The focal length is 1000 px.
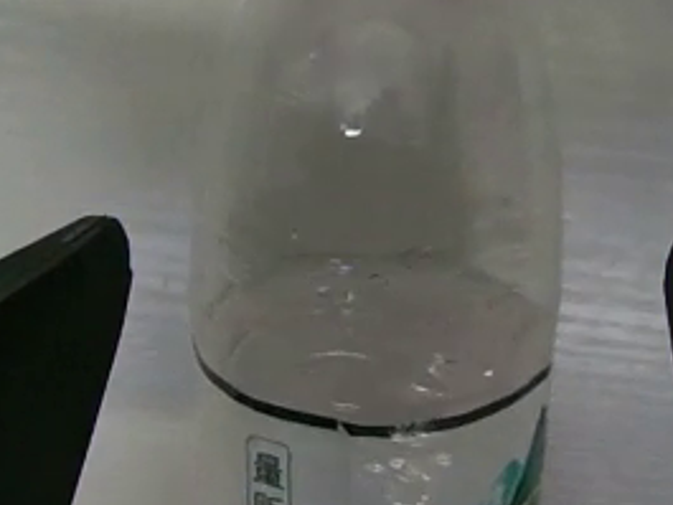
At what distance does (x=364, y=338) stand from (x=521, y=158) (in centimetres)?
6.5

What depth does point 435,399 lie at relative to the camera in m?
0.154

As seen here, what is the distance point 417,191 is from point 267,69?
0.128 feet

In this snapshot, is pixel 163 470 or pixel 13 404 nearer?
pixel 13 404

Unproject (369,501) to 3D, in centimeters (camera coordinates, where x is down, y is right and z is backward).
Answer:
(3.8, 0.6, -15.8)

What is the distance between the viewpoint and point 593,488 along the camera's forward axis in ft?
0.768

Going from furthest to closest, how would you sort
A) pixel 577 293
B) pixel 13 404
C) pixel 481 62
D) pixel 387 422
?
1. pixel 577 293
2. pixel 481 62
3. pixel 387 422
4. pixel 13 404

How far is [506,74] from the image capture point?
194mm

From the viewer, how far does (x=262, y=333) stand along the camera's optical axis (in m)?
0.153

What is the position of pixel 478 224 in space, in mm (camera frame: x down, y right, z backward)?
(-6, 30, -206)

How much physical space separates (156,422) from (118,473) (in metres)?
0.015

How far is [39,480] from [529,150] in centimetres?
11.6

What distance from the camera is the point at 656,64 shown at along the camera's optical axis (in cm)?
19.5

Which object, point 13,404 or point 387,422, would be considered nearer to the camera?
point 13,404

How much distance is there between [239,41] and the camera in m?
0.189

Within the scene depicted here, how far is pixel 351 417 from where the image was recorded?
15.4 cm

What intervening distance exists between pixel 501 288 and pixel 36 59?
0.339ft

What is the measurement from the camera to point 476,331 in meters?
0.158

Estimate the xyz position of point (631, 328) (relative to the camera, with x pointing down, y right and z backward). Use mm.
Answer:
(17, 65, -218)

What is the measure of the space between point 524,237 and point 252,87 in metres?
0.064

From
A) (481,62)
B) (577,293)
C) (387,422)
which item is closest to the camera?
(387,422)

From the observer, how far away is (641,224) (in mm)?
209

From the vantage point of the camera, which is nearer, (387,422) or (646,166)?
(387,422)
